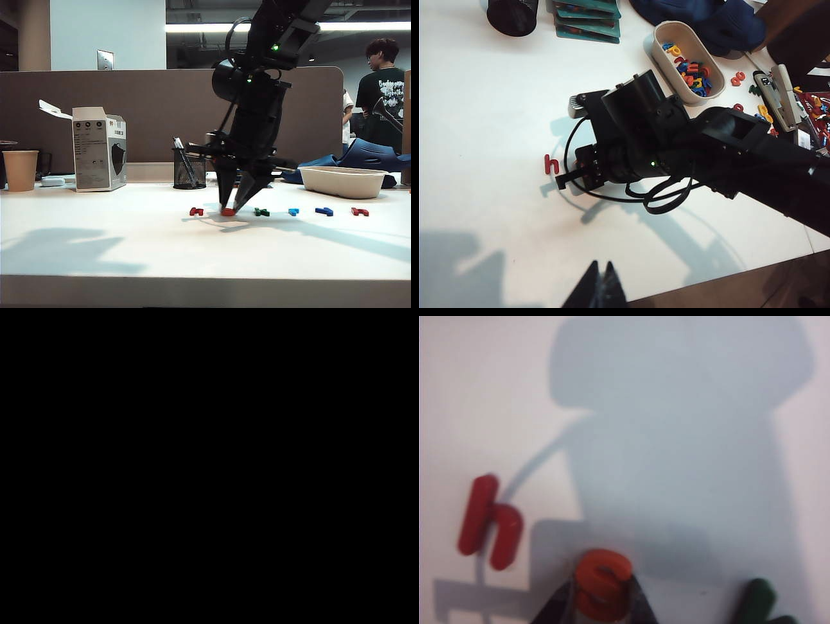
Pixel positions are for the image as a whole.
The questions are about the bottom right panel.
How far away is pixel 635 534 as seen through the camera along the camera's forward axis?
0.313ft

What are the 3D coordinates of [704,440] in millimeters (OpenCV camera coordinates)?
(23, -9, 88)

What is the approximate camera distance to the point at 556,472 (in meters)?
0.098

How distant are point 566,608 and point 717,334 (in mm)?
88

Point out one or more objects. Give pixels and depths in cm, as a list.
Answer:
- green letter (759, 601): 8.9 cm

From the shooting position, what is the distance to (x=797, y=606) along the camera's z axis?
89mm

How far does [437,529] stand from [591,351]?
0.085 metres

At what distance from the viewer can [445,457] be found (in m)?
0.104

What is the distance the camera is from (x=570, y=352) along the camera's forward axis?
3.60 inches

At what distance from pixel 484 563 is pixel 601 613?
4.7 centimetres

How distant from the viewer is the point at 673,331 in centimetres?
8.6

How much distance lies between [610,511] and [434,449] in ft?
0.220

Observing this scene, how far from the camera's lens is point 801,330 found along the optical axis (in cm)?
8.0

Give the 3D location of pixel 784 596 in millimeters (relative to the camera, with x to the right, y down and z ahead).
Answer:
(48, 39, 90)

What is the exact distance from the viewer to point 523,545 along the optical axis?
4.07 inches
